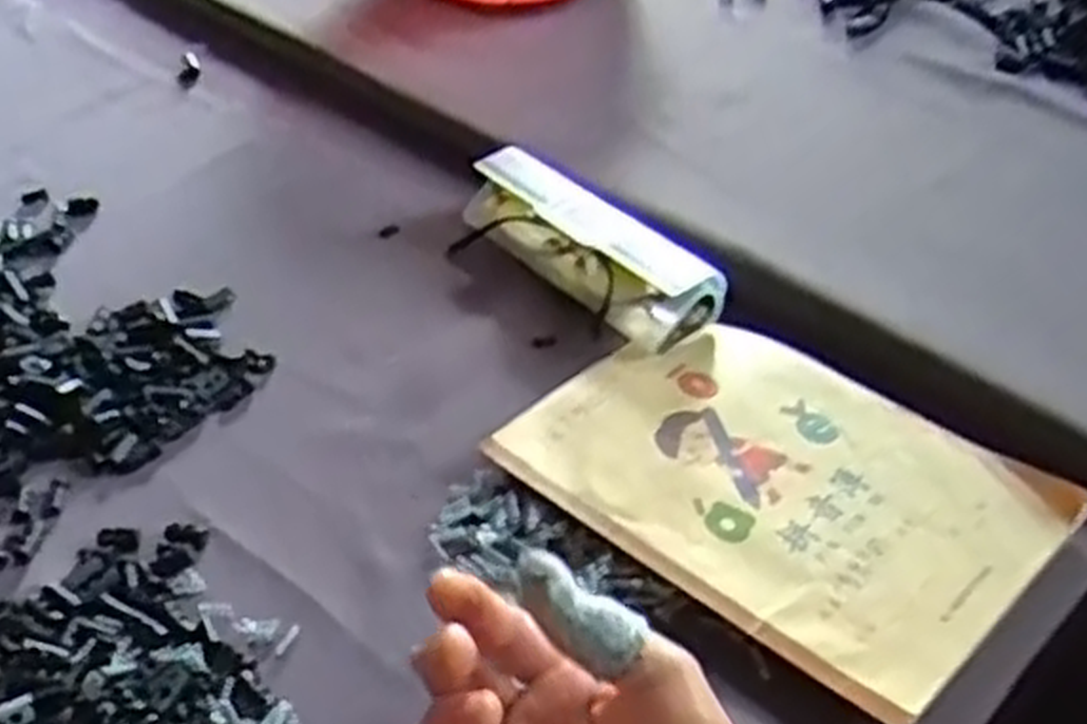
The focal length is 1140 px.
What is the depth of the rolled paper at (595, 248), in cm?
57.4
